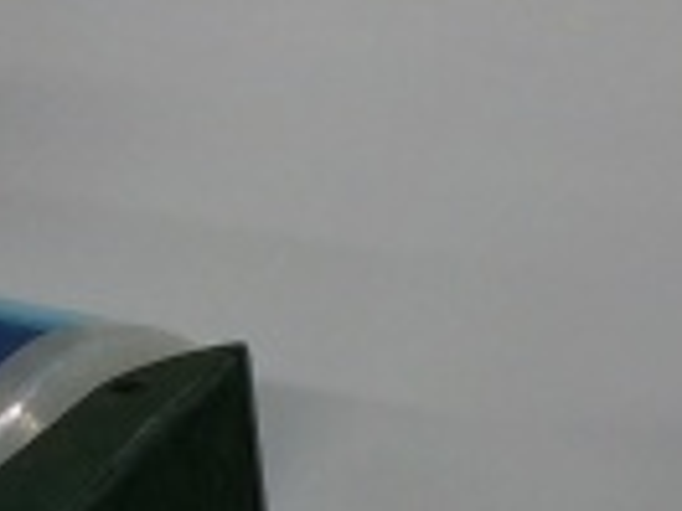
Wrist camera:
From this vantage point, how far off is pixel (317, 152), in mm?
283 millimeters
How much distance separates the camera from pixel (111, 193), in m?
0.286 meters
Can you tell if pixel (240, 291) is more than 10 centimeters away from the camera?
yes
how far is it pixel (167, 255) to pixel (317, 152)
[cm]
4.5 centimeters
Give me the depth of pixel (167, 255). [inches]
10.3 inches
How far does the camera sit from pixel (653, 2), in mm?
310 millimeters
